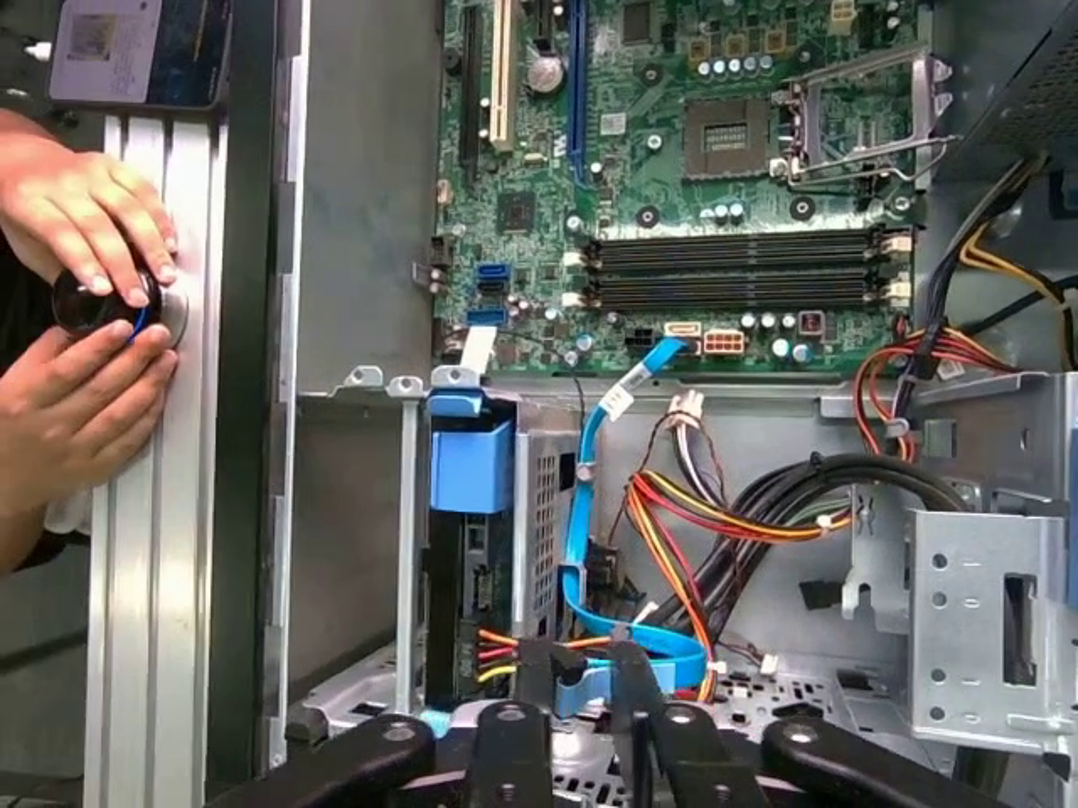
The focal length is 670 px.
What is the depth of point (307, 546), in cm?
27.3
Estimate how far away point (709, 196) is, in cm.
34.0
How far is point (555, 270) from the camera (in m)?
0.36
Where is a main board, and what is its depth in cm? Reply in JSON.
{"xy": [694, 169], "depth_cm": 34.0}
